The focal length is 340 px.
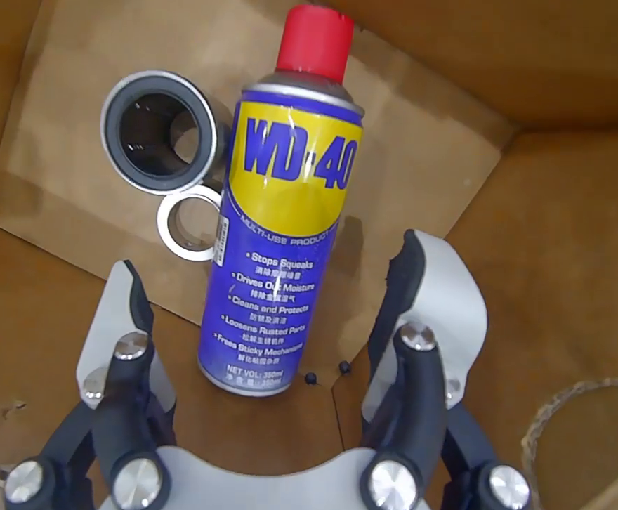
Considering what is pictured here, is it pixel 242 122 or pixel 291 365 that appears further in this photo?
pixel 291 365

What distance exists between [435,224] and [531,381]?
120 mm

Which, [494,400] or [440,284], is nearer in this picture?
[440,284]

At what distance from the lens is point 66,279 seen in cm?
20.3

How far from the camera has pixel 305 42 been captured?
0.471 ft

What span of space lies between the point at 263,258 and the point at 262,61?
0.380ft

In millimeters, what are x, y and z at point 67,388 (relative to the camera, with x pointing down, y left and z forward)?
(63, 114, 143)

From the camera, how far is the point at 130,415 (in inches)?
2.50

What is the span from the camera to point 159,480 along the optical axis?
5.3 cm

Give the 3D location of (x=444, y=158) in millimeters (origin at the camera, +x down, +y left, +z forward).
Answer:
(-59, -82, 210)

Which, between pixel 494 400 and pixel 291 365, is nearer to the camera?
pixel 494 400

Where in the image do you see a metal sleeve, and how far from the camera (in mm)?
(160, 132), 178 mm

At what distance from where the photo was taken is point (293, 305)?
0.170m

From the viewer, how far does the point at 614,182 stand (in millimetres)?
132

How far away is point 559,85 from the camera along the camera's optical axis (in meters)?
0.139

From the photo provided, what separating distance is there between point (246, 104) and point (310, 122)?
30mm

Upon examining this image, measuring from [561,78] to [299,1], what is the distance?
0.134 metres

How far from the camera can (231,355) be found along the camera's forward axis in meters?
0.176

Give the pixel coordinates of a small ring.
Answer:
(185, 229)
